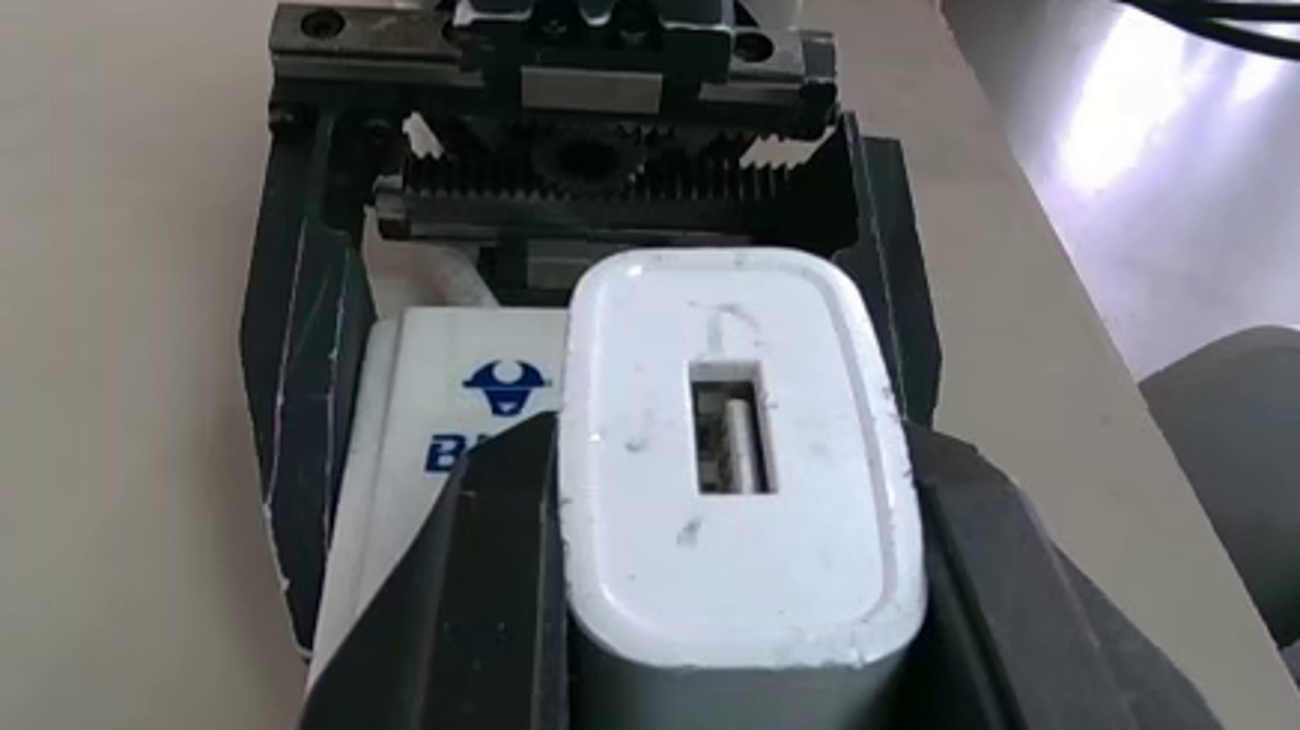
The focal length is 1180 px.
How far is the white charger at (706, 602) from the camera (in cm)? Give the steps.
Real size ≈ 2.2 cm
Edge pixels: (572, 608), (926, 593)
Size in the image = sqrt((926 - 572)^2 + (608 - 593)^2) = 354 px
Depth = focal length * real size / size in the image = 1180 * 2.2 / 354 = 7.3 cm
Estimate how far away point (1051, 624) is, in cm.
6.8
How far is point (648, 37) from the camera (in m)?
0.156
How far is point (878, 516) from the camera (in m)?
0.076
